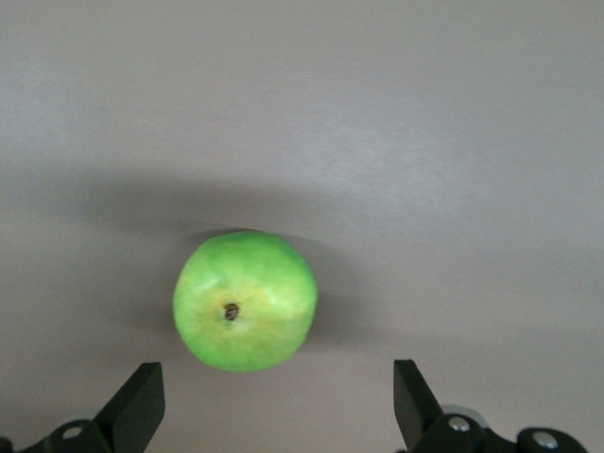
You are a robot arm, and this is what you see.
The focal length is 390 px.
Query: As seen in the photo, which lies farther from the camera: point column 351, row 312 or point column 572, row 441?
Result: point column 351, row 312
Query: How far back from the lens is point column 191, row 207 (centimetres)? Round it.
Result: about 25 cm
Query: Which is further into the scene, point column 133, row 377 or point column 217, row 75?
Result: point column 217, row 75
